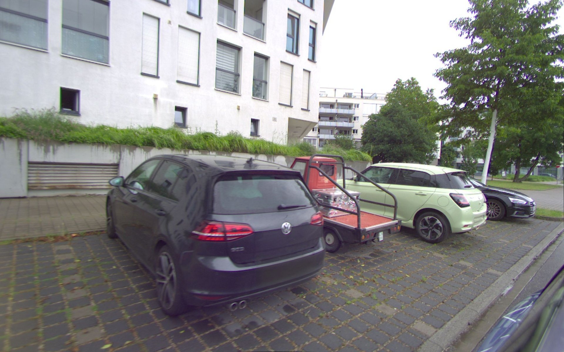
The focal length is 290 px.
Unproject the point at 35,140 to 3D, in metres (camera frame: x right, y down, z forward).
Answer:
(-5.92, -0.76, 7.10)

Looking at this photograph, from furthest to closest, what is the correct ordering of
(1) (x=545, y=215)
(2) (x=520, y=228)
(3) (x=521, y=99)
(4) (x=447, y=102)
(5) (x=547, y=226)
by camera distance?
1. (4) (x=447, y=102)
2. (3) (x=521, y=99)
3. (1) (x=545, y=215)
4. (5) (x=547, y=226)
5. (2) (x=520, y=228)

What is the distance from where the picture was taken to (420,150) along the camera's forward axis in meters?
49.3

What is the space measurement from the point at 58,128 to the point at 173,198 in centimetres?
697

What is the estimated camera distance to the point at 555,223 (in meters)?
8.60

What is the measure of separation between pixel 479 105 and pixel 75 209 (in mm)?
14779

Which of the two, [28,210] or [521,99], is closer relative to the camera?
[28,210]

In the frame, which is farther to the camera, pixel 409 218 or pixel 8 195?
pixel 8 195

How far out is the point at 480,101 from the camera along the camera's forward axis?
13.0 m

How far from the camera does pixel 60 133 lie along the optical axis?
7.50m

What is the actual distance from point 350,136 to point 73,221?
58.5 metres

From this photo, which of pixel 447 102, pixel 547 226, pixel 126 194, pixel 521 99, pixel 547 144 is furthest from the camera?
pixel 547 144

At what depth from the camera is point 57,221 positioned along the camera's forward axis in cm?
520

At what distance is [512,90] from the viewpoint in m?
10.5

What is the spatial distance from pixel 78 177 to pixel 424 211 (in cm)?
870

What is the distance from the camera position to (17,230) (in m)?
4.50

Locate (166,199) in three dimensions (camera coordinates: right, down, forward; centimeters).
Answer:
(-116, 26, 302)

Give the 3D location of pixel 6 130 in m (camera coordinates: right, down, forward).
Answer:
(-6.33, -0.95, 6.78)

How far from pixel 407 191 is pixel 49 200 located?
8280 mm

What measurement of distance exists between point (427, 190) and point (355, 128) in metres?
61.3

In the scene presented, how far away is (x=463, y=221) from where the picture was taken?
5.41m

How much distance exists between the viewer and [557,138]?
33.6 metres

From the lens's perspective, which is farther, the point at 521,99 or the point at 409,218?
the point at 521,99
